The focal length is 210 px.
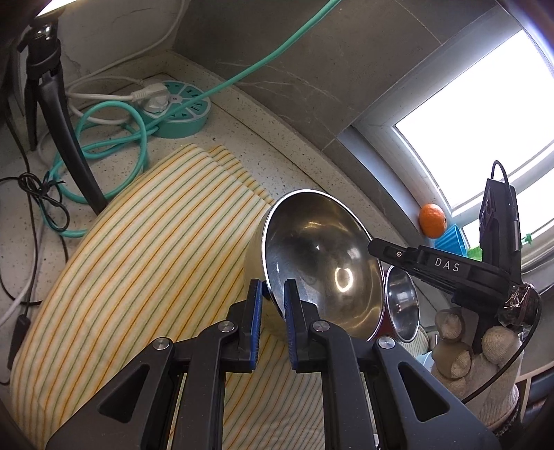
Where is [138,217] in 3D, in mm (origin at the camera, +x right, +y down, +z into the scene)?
(-117, -10, 158)

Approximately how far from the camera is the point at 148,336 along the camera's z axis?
129mm

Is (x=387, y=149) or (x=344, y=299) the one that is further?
(x=387, y=149)

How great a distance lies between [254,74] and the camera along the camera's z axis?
0.270 m

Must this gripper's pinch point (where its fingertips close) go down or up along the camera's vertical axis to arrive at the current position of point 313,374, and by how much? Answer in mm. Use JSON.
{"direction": "down", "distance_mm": 116}

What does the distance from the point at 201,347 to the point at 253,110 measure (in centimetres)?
33.8

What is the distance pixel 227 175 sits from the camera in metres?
0.232

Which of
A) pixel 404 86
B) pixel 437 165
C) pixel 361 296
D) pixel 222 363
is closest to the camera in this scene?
pixel 222 363

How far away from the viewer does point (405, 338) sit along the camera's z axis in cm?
21.5

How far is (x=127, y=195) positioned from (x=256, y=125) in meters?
0.243

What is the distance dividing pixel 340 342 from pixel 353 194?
0.323m

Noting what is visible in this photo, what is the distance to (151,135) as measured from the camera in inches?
9.02

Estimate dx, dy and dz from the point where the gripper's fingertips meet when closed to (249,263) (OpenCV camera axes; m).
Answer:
(-0.016, -0.012, 0.014)

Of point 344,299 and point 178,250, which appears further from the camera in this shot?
point 344,299

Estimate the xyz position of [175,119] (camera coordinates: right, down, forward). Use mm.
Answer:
(-126, -142, 226)

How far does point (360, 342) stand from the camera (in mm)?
71

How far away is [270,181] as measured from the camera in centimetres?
30.9

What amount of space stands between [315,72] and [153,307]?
1.107ft

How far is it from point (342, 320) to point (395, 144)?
373 millimetres

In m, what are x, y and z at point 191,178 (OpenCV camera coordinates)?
(-0.084, -0.053, 0.204)

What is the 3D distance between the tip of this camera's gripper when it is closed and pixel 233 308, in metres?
0.042

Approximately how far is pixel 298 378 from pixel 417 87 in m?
0.487

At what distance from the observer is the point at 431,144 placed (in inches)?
13.72

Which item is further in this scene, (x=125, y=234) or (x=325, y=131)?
(x=325, y=131)

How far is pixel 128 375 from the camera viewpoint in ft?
0.148

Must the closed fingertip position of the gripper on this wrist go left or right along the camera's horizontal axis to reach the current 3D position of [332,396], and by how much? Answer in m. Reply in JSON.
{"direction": "right", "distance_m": 0.016}

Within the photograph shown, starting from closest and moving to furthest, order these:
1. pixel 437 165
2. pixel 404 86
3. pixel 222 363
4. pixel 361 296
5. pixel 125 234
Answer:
pixel 222 363
pixel 125 234
pixel 361 296
pixel 404 86
pixel 437 165
